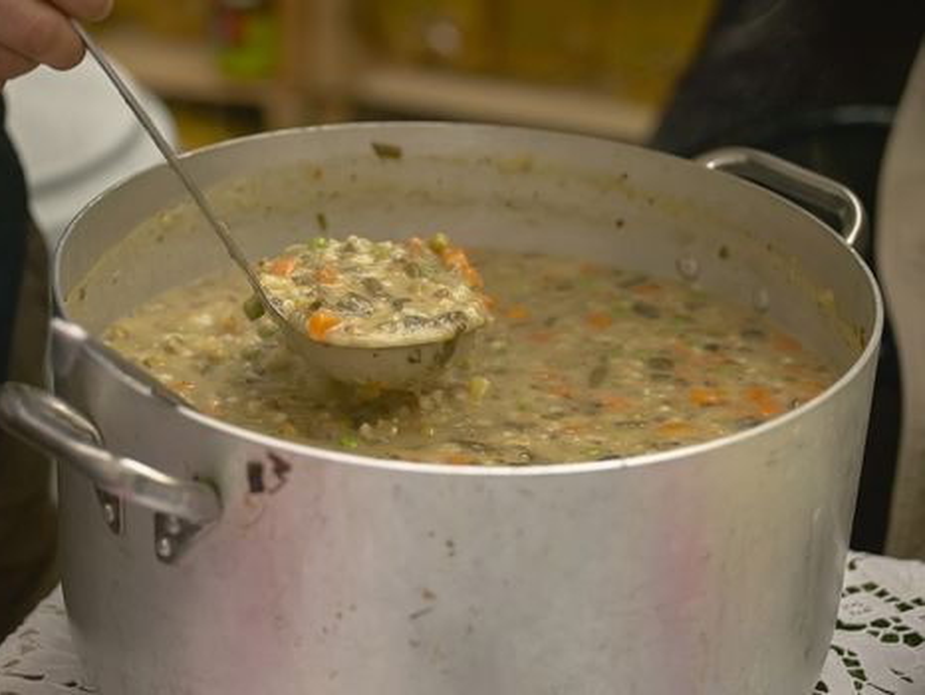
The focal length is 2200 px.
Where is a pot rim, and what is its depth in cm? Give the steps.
Pixel: (475, 467)
Opposite edges: (52, 288), (868, 360)
Apparent size = √((868 − 52)² + (360 − 288)²) = 819 px
Physical size ≈ 30.8 cm
Distance = focal length × physical size / apparent size = 2200 × 30.8 / 819 = 82.7 cm
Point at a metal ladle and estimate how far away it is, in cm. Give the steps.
Pixel: (296, 340)
Opposite edges: (74, 26), (415, 384)
Apparent size = √((415 − 74)² + (384 − 26)²) = 494 px
Physical size ≈ 23.4 cm
Distance = focal length × physical size / apparent size = 2200 × 23.4 / 494 = 104.2 cm
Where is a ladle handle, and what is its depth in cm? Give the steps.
Pixel: (169, 155)
Opposite edges: (74, 20), (259, 292)
Apparent size = √((259 − 74)² + (292 − 20)²) = 329 px
Physical size ≈ 15.6 cm
Distance = focal length × physical size / apparent size = 2200 × 15.6 / 329 = 104.3 cm
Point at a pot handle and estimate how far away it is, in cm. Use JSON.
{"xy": [96, 459], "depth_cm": 84.4}
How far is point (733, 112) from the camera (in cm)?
143.8
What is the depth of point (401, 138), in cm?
118.4
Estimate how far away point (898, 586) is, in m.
1.107
